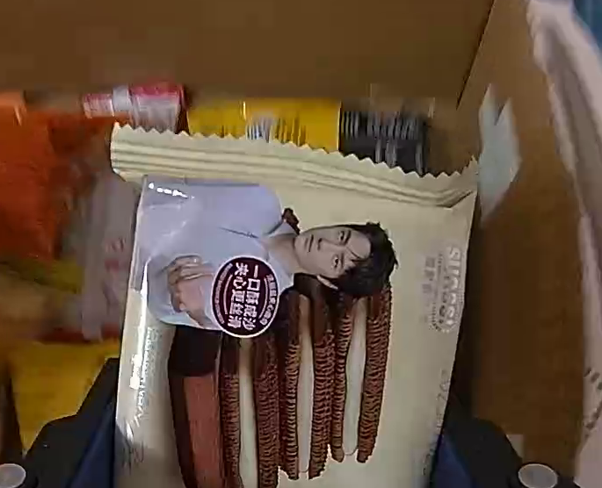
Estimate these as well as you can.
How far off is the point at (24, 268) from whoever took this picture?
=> roughly 23.7 cm
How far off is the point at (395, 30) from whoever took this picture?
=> roughly 22.1 cm
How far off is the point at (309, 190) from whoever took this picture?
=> roughly 9.6 cm
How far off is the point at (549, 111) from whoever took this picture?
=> roughly 15.5 cm
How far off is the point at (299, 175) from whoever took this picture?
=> roughly 9.6 cm
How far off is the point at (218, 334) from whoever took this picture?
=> roughly 9.2 cm
